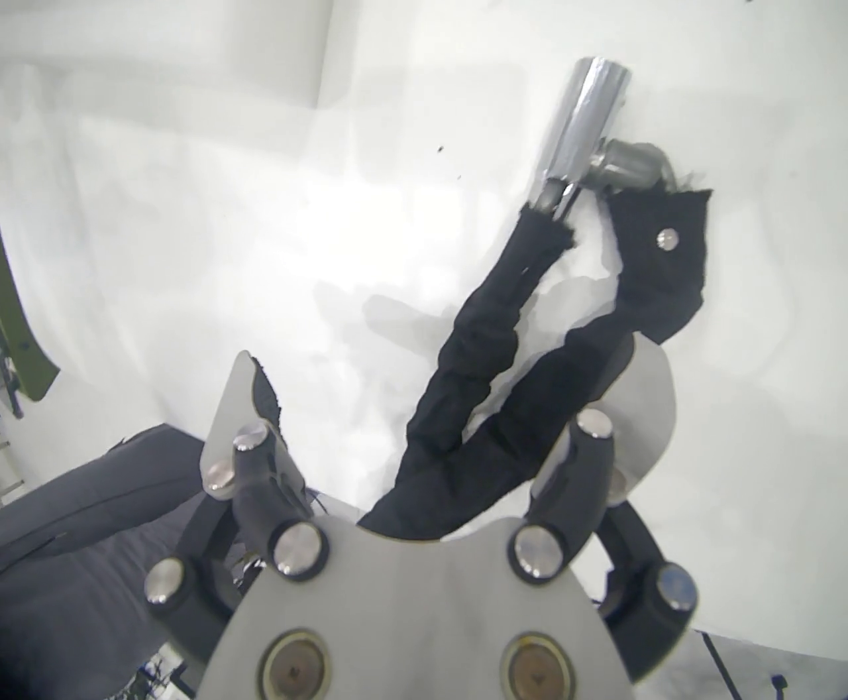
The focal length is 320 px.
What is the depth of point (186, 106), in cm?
15.9
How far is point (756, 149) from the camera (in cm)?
9.5
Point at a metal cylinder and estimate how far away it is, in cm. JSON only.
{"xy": [596, 88], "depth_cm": 9.4}
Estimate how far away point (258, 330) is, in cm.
19.5
